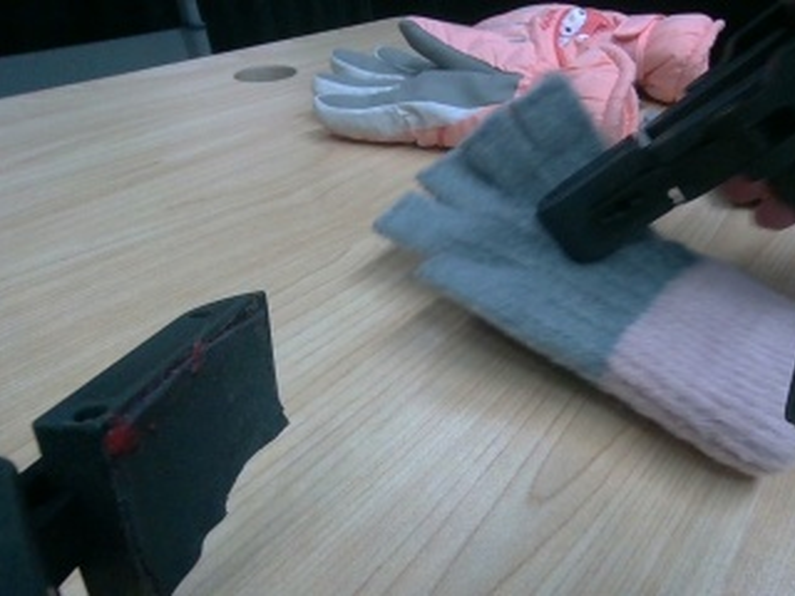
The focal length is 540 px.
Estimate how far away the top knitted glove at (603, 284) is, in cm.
17.7
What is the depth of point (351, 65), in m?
0.36
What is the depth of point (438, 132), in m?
0.30
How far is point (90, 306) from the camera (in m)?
0.20
